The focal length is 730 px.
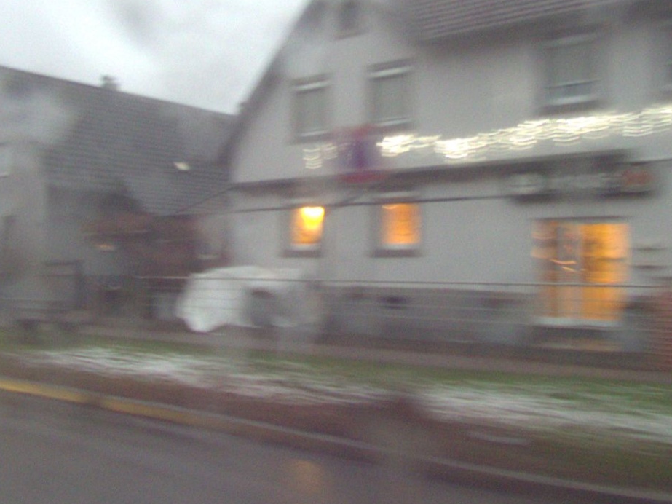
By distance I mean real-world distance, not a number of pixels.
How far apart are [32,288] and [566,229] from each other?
18.4 meters

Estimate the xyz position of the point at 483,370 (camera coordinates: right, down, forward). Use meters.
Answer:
(1.95, 1.54, 9.91)

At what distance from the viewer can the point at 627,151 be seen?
14277mm

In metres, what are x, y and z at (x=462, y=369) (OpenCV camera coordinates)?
(1.72, 1.58, 10.19)

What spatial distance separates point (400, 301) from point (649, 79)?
22.0 feet

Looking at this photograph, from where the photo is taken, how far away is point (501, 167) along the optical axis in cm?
1560

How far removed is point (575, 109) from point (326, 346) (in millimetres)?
6787

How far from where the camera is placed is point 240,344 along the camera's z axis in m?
13.2

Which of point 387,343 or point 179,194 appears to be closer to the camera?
point 387,343

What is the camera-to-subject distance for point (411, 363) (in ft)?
34.9

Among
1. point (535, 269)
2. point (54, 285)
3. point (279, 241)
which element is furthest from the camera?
point (54, 285)

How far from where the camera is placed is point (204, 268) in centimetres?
1974

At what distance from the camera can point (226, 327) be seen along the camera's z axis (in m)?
15.5

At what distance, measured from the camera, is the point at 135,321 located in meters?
17.2

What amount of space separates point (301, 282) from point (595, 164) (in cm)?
649

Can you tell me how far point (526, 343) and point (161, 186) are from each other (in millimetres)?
18878

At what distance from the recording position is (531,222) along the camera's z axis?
15.3 m

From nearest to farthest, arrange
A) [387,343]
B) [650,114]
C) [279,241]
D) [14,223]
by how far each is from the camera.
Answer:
[387,343], [650,114], [279,241], [14,223]

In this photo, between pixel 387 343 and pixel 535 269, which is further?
pixel 535 269

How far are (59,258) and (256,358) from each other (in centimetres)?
1671

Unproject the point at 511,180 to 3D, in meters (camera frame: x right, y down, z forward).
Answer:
(3.63, -1.44, 15.51)

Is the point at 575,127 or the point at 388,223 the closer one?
the point at 575,127

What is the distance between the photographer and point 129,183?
26466 millimetres
